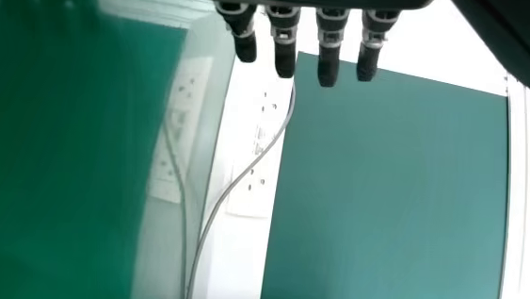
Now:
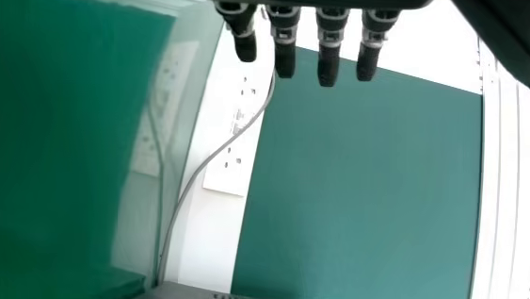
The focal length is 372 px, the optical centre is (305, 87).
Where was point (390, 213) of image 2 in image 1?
[419, 226]
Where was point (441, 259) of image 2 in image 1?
[470, 269]
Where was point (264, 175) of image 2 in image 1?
[288, 194]
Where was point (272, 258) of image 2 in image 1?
[300, 279]
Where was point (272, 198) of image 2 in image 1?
[298, 217]
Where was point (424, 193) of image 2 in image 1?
[452, 203]
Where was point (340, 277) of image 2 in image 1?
[370, 294]
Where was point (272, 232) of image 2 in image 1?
[299, 252]
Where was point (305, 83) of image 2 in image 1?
[327, 94]
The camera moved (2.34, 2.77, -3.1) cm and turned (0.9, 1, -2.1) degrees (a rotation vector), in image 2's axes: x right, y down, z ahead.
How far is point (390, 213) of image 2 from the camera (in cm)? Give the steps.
Same point in image 1: (419, 226)
Lens distortion: too large to triangulate
Depth by eye ≈ 57.8 cm
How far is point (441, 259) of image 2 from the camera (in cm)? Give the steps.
Same point in image 1: (470, 269)
Lens distortion: too large to triangulate
Depth by eye ≈ 57.5 cm
